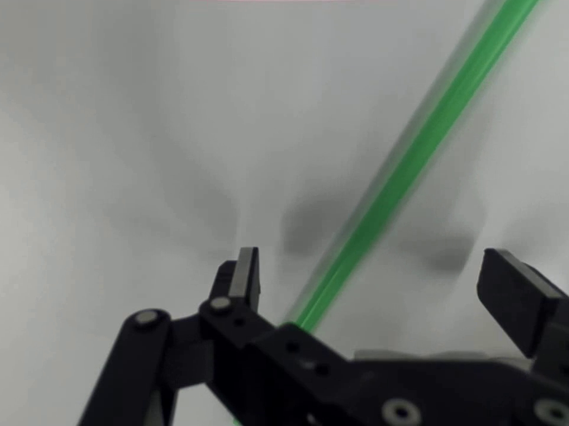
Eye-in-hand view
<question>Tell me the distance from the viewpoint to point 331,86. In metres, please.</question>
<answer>0.137m</answer>
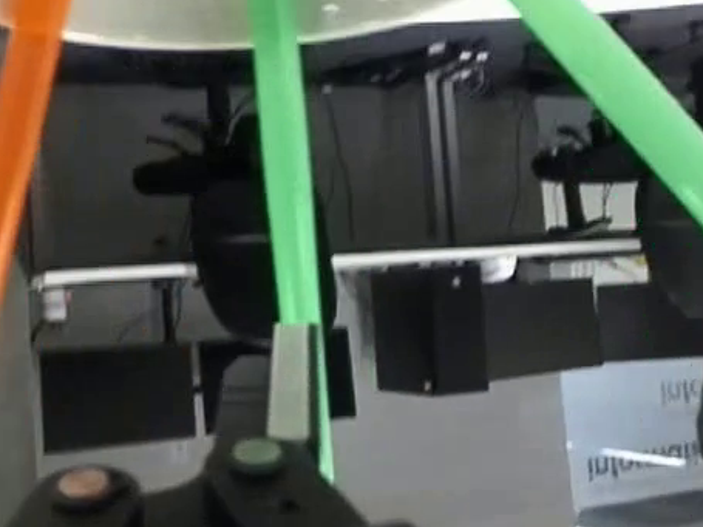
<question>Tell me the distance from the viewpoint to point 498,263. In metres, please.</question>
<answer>3.778m</answer>
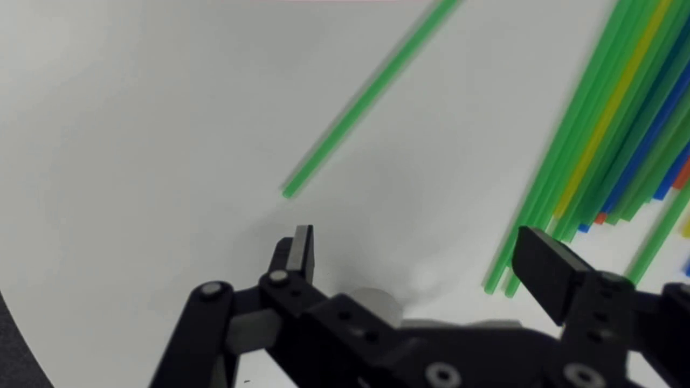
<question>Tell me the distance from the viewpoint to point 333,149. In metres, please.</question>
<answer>0.300m</answer>
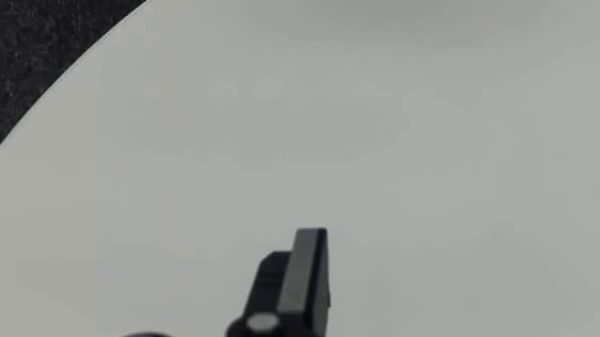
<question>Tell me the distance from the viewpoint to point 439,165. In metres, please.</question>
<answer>0.461m</answer>
